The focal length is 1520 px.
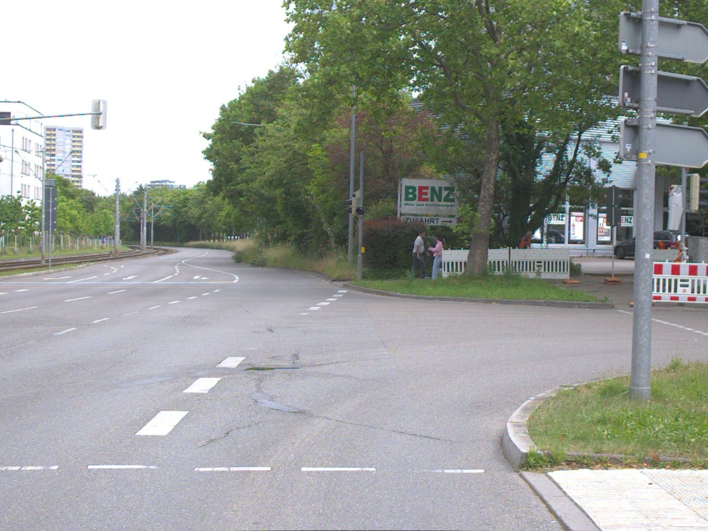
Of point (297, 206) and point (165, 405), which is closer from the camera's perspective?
point (165, 405)

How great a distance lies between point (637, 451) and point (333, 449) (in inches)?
87.5

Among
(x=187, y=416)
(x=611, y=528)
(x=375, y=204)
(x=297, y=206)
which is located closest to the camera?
(x=611, y=528)

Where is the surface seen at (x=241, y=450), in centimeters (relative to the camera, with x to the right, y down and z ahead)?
(-82, 133, 1102)

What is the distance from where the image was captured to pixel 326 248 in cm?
7303

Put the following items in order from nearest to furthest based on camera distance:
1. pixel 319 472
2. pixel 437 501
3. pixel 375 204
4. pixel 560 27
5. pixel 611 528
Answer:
pixel 611 528
pixel 437 501
pixel 319 472
pixel 560 27
pixel 375 204

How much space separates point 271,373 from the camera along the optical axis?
1710 cm

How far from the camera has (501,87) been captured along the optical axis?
46.5m

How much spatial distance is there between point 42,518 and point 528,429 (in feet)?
13.7

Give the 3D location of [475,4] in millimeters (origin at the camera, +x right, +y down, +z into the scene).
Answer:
(3311, -7038, 41126)

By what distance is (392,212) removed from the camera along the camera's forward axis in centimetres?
5450

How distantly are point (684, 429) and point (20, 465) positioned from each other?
4.70 meters

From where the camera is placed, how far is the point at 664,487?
9.39 m

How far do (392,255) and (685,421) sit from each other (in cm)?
4114

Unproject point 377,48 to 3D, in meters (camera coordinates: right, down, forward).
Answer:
(0.64, -5.91, 41.56)

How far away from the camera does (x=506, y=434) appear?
11985mm

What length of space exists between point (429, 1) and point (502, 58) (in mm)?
2907

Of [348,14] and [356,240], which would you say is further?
[356,240]

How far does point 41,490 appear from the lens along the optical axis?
30.2 ft

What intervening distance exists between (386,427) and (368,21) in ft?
103

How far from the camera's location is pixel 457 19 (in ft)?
150

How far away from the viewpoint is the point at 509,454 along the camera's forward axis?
1099cm

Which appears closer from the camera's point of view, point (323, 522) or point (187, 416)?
point (323, 522)
